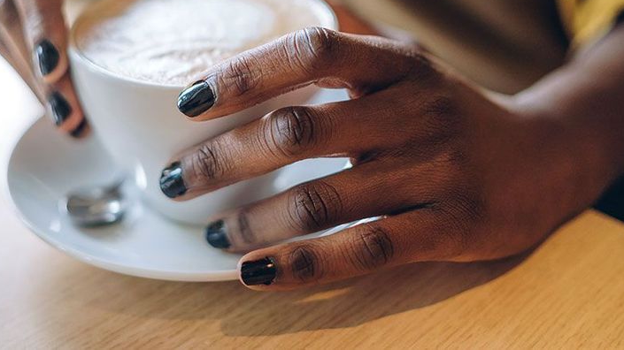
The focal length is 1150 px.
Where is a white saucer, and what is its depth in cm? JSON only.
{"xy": [141, 224], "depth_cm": 49.5}
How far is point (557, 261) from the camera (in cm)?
47.1
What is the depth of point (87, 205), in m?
0.501
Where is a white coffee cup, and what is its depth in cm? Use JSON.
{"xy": [161, 122], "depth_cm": 45.8}
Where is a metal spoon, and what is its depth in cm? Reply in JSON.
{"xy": [97, 204], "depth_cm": 50.2}
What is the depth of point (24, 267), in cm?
47.9
